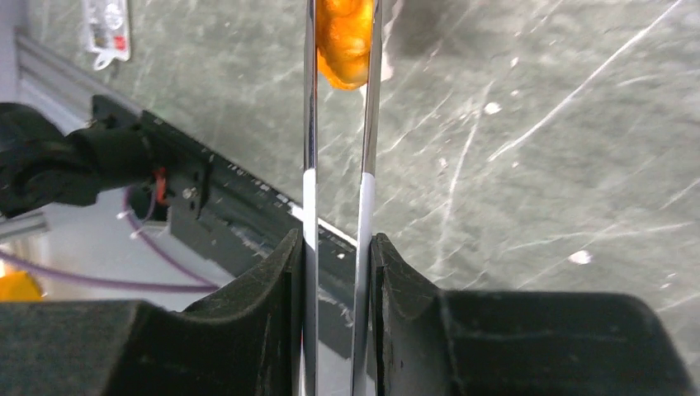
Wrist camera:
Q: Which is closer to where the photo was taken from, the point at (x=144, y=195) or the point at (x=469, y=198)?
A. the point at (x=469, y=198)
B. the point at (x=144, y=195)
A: A
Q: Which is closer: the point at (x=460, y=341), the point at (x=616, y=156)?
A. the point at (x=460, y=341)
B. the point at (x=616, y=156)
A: A
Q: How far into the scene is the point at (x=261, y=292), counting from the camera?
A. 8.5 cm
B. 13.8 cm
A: A
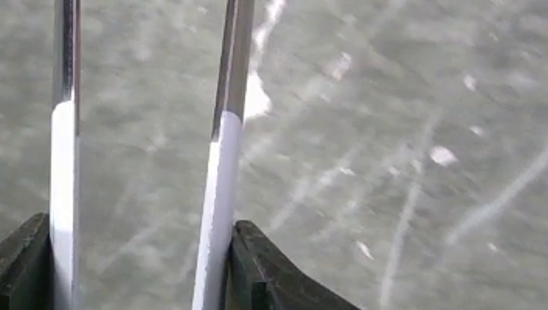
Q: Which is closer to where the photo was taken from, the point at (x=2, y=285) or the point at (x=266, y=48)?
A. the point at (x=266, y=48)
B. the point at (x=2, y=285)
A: B
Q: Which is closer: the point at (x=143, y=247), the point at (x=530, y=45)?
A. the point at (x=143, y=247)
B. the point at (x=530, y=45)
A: B
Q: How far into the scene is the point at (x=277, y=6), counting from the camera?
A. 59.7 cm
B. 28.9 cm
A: B
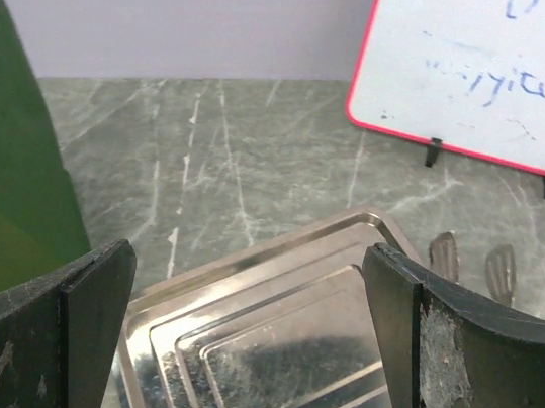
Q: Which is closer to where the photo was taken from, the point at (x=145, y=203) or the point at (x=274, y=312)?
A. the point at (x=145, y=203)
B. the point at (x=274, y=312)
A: B
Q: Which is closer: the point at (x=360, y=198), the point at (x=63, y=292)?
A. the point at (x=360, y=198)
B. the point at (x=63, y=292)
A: B
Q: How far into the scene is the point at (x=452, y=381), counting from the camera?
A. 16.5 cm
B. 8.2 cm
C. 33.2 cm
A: B
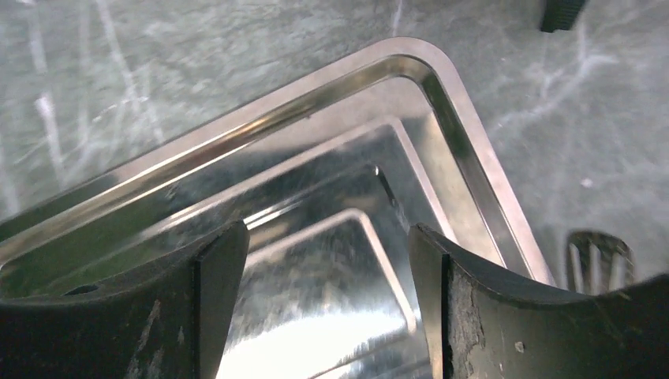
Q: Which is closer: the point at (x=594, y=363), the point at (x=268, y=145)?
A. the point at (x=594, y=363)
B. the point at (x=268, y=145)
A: A
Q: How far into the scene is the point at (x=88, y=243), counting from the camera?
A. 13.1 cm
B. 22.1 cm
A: B
